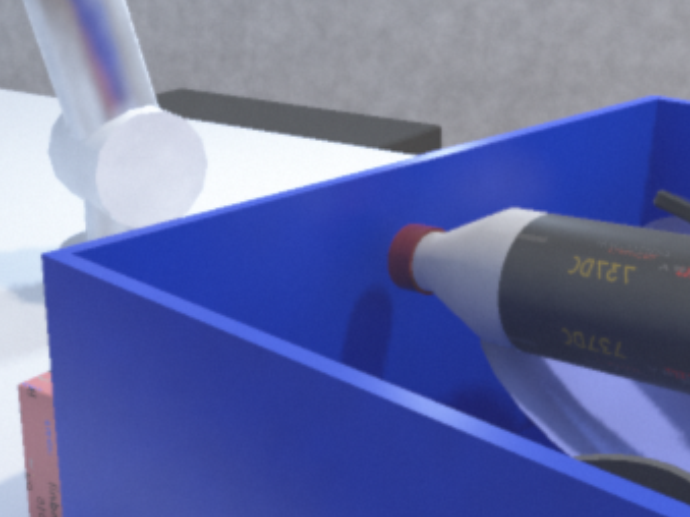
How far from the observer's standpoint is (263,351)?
36.4 cm

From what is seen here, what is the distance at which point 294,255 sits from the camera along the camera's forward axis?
0.526m

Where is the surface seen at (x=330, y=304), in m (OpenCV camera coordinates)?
(-0.006, 0.020, 0.549)

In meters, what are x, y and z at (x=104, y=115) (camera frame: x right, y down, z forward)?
(-0.160, -0.096, 0.826)

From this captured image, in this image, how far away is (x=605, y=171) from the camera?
2.233 ft

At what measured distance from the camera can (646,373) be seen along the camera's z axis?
1.473ft

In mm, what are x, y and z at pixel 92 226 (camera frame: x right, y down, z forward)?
(-176, -22, 868)

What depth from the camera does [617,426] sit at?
518mm

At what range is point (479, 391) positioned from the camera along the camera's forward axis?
2.111 feet

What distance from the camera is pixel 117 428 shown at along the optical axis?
0.435m

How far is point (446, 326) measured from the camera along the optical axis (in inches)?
24.09

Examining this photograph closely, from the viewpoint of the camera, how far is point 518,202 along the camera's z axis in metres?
0.630
